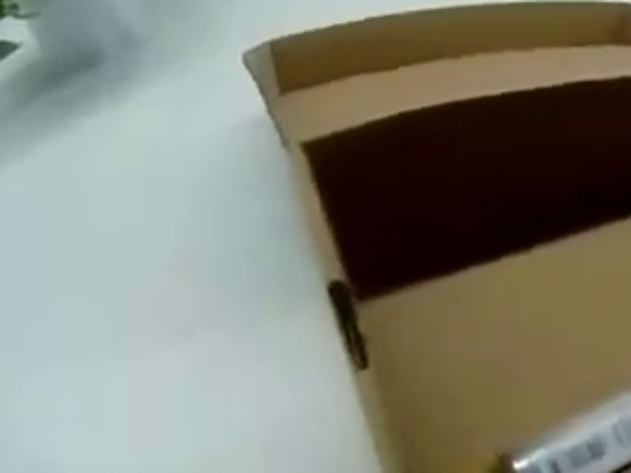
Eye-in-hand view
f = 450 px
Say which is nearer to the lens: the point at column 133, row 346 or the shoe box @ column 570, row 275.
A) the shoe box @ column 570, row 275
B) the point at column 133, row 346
A
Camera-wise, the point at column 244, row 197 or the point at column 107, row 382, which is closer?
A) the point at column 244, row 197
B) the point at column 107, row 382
B
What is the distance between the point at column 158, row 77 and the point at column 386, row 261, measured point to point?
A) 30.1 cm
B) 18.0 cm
A
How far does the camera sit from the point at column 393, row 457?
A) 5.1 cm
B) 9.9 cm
B
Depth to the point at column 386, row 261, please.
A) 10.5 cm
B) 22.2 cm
B
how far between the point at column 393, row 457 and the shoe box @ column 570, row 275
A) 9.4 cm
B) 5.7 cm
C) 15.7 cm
C
